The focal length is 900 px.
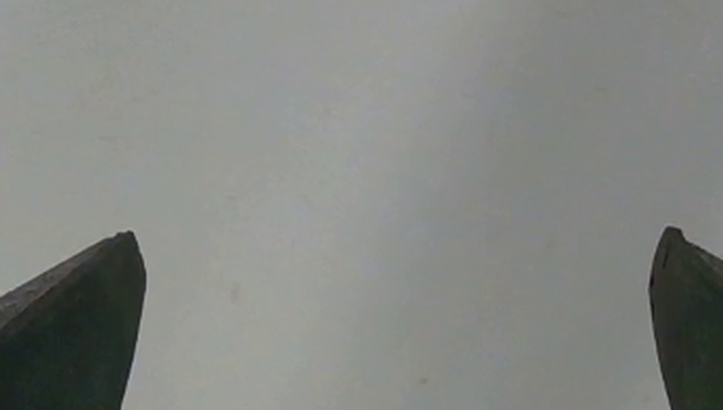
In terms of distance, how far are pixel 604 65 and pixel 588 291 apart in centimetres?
8.6

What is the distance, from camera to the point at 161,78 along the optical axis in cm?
32.5

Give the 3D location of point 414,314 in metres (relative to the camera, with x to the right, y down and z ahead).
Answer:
(0.020, 0.040, 0.333)

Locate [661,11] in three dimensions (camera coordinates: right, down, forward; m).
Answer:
(0.117, -0.076, 0.343)

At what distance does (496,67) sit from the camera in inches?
13.25

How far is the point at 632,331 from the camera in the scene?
13.43 inches

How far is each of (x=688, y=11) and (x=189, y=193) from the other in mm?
204

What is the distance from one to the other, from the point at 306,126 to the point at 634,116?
12.6 centimetres

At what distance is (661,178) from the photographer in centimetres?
34.3

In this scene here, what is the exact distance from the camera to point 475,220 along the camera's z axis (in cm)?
33.5

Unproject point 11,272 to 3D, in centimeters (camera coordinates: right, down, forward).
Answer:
(-12.1, 2.3, 31.9)

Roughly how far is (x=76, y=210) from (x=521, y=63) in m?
0.17

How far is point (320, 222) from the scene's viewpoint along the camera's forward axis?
330 millimetres

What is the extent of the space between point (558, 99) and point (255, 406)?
15.9cm

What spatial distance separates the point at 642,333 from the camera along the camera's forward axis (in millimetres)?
341

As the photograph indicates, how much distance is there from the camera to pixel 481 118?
336mm

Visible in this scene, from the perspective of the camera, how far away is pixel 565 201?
0.34 meters

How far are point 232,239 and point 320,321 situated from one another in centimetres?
4.3
